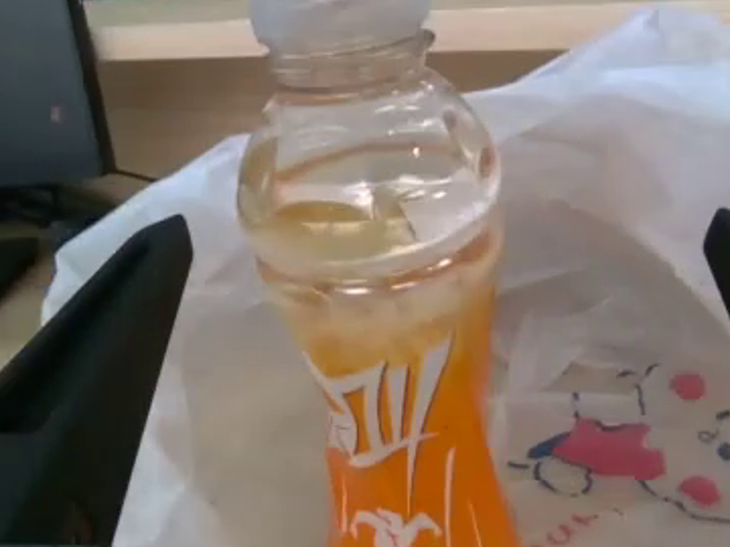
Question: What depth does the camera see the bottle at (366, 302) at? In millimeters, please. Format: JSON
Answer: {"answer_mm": 154}

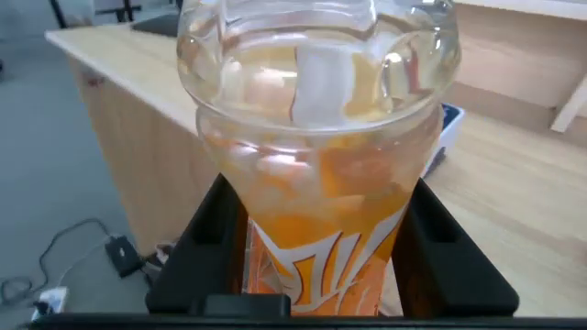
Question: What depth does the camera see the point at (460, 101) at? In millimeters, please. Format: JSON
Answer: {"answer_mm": 575}

